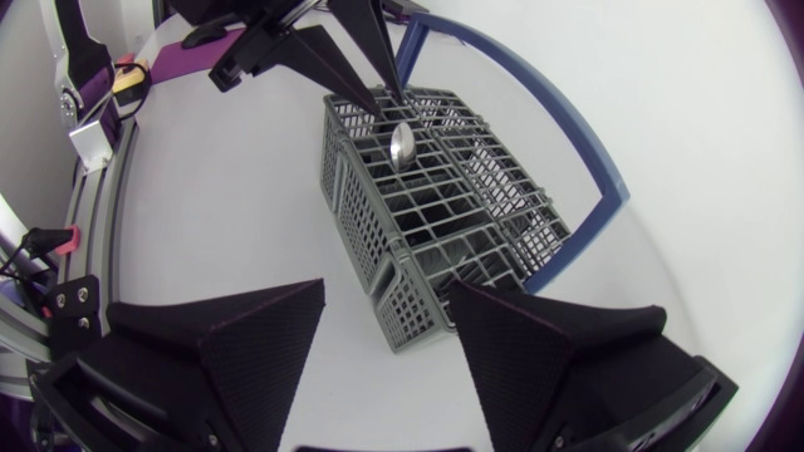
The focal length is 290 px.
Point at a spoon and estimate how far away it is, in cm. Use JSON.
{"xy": [402, 143], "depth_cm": 19.3}
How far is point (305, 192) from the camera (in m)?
0.319
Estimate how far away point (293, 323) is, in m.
0.083
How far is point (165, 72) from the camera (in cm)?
41.1
